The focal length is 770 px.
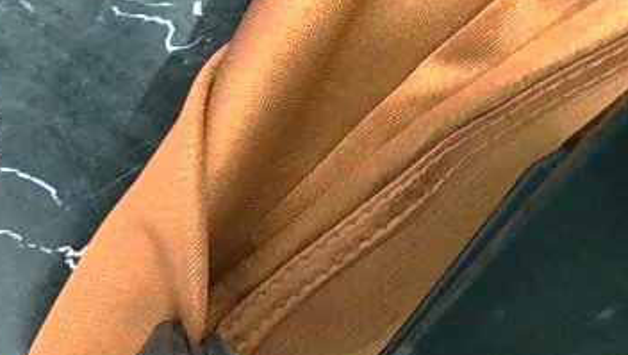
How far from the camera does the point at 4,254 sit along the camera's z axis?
0.495 ft

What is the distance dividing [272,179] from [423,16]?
3.7 cm

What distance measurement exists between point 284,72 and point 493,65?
0.118ft

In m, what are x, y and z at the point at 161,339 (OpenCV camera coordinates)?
(-0.026, 0.028, 0.127)

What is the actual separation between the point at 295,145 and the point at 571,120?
45 mm

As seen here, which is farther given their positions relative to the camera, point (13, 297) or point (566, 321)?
point (13, 297)

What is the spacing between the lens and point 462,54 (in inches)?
5.31

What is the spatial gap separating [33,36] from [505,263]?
0.312 ft

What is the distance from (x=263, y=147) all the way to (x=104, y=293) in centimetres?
4.1

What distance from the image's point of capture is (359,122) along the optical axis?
13.9 cm

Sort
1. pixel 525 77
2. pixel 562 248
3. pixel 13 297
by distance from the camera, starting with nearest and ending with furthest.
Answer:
pixel 562 248 < pixel 525 77 < pixel 13 297

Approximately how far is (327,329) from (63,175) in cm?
5.9

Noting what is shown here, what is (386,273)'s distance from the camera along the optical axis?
14.2cm

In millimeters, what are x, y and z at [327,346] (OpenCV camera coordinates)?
(2, 33, 148)

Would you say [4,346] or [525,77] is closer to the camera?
[525,77]

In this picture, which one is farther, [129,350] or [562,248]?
[129,350]

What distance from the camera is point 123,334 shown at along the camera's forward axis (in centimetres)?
14.2

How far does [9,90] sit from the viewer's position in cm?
13.9

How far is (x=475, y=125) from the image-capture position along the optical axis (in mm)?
135

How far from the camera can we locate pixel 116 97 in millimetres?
144

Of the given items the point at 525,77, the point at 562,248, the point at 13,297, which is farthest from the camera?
the point at 13,297

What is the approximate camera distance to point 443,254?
140 millimetres

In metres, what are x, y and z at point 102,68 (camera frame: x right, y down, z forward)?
(-0.039, -0.020, 0.141)
